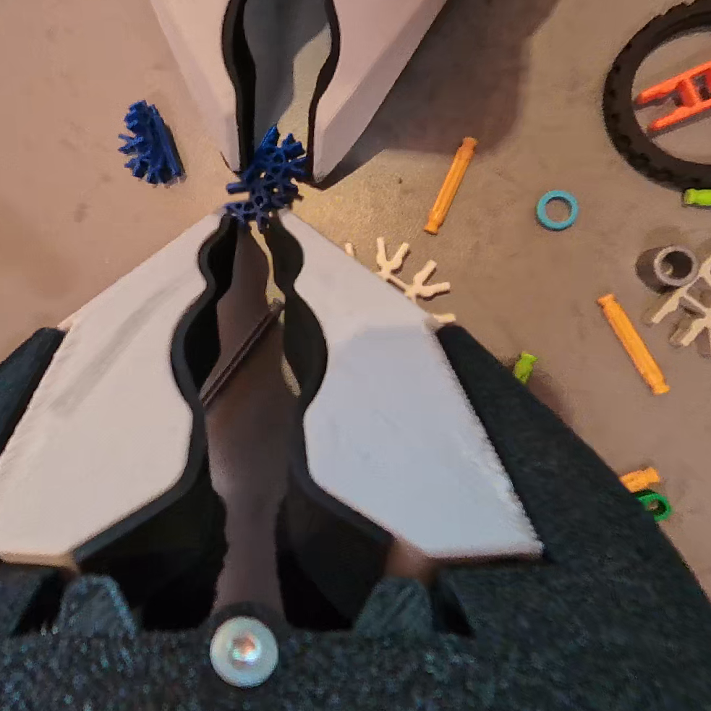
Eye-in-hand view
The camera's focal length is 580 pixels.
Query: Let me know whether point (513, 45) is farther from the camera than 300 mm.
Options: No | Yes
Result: No
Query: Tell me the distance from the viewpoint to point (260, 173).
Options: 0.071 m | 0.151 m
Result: 0.151 m
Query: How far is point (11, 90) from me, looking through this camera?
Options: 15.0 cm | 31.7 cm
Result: 15.0 cm
